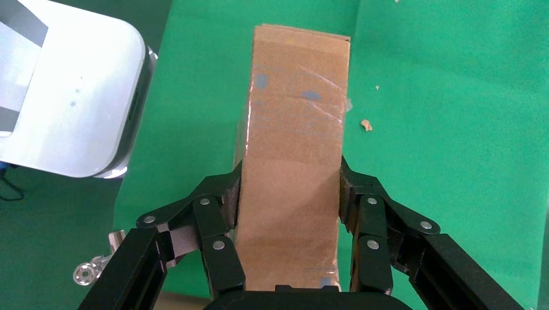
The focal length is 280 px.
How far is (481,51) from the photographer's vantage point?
415mm

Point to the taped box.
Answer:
[298, 110]

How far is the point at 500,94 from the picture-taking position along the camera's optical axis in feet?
1.338

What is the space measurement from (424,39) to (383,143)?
0.171 metres

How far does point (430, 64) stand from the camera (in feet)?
1.348

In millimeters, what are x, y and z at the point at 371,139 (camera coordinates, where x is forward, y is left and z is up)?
(395, -133, 26)

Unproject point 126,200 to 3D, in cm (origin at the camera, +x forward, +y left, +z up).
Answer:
(36.7, 19.6, -5.6)

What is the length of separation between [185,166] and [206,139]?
0.045 m

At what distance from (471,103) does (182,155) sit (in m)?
0.417

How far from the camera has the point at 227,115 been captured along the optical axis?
38.4cm

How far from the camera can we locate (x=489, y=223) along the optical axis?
38.6 centimetres

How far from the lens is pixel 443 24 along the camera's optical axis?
0.420 m

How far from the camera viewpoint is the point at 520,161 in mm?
398

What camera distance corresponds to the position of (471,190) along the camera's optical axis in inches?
15.40

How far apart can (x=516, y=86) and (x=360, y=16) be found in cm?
25.0
